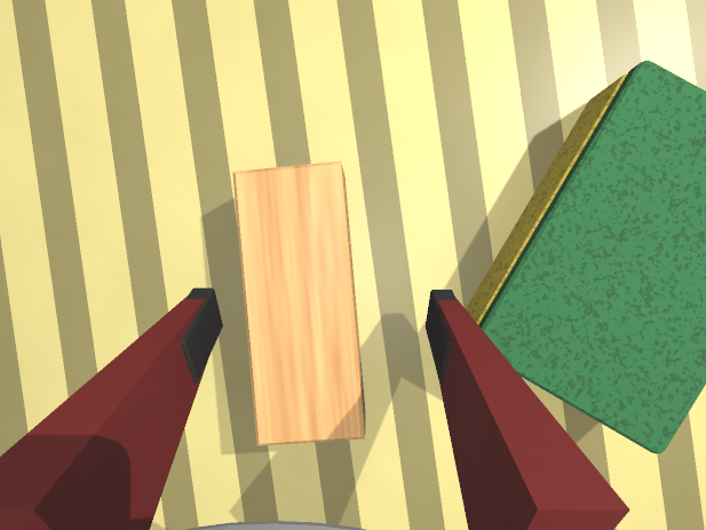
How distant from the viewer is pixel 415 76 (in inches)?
6.09

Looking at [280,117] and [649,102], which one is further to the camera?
[280,117]

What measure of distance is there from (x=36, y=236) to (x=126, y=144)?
0.189ft

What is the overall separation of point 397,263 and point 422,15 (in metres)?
0.106

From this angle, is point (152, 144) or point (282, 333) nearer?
point (282, 333)

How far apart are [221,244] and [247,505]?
0.115 m

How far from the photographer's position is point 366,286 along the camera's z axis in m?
0.156

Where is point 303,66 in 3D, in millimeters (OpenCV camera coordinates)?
(-21, -85, 157)

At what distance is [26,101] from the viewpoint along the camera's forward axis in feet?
0.530

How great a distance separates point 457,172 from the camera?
0.506 ft

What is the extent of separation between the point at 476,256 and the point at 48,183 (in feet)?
0.625

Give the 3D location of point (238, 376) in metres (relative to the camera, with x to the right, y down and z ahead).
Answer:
(-0.050, 0.049, 0.158)

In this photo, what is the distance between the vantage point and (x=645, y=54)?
5.94 inches

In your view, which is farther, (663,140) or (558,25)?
(558,25)

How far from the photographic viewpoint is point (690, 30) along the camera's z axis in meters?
0.150

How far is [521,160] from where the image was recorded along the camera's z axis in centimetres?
15.3

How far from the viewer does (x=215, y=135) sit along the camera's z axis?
158 millimetres
